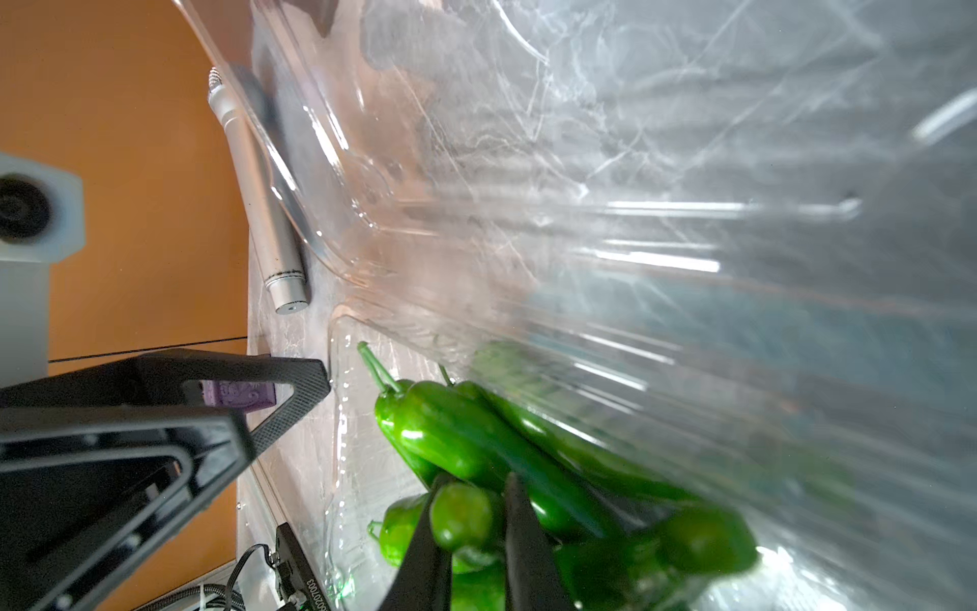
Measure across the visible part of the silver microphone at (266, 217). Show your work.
Physical span ≈ 20.6 cm
Edges: (226, 85), (295, 311)
Span in the image = √((295 − 226)² + (311 − 85)²) = 236 px
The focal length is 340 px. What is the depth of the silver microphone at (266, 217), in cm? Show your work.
Distance = focal length × physical span ÷ span in the image = 340 × 20.6 ÷ 236 = 29.7 cm
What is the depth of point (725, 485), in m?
0.096
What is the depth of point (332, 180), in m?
0.258
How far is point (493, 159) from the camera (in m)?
0.148
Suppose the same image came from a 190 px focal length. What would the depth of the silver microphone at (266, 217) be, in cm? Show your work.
Distance = focal length × physical span ÷ span in the image = 190 × 20.6 ÷ 236 = 16.6 cm
